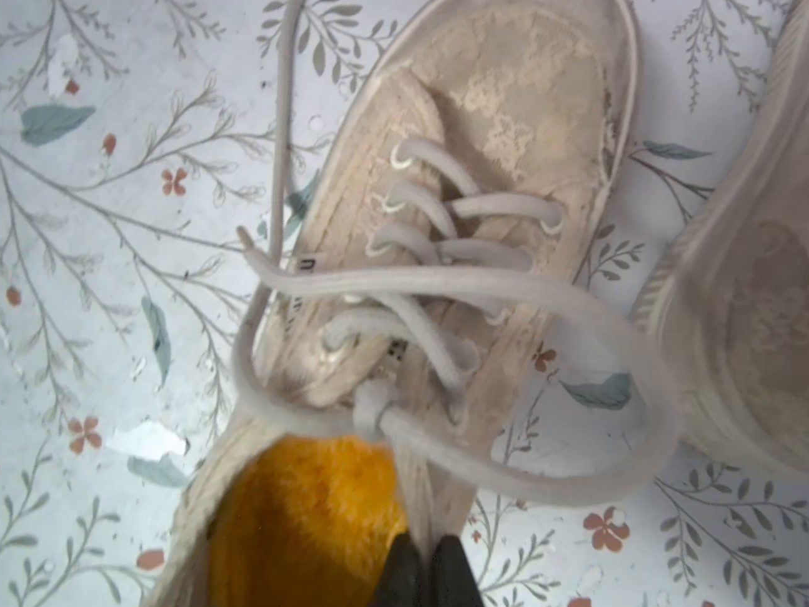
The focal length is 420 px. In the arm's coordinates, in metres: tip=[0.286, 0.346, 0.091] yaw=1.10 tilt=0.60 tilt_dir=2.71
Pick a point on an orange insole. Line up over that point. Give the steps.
Orange insole: at (299, 540)
Spot straight below the gripper: (429, 561)
Gap right in the image ≈ -0.034 m
Gap up in the image ≈ 0.000 m
Image right, in the arm's axes = (cos(yaw), sin(yaw)) = (cos(1.10), sin(1.10)) = (0.454, 0.891)
Image up, in the arm's axes = (-sin(yaw), cos(yaw)) = (-0.891, 0.454)
Move = gap right × image right + gap up × image up = -0.034 × (0.454, 0.891) + 0.000 × (-0.891, 0.454) = (-0.015, -0.030) m
New position = tip + move = (0.286, 0.346) + (-0.015, -0.030) = (0.271, 0.316) m
Distance to move = √((-0.015)² + (-0.030)²) = 0.034 m
Lined up before the move (within 0.02 m)? 0.034 ≥ 0.02, so no
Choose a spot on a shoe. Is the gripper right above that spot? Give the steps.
Shoe: at (487, 105)
Spot straight below the gripper: (429, 561)
Gap right in the image ≈ 0.020 m
Gap up in the image ≈ 0.136 m
Image right, in the arm's axes = (cos(yaw), sin(yaw)) = (cos(1.10), sin(1.10)) = (0.454, 0.891)
Image up, in the arm's axes = (-sin(yaw), cos(yaw)) = (-0.891, 0.454)
Move = gap right × image right + gap up × image up = 0.020 × (0.454, 0.891) + 0.136 × (-0.891, 0.454) = (-0.112, 0.080) m
New position = tip + move = (0.286, 0.346) + (-0.112, 0.080) = (0.174, 0.426) m
Distance to move = √((-0.112)² + 0.080²) = 0.138 m
Lined up (within 0.02 m)? 0.138 ≥ 0.02, so no
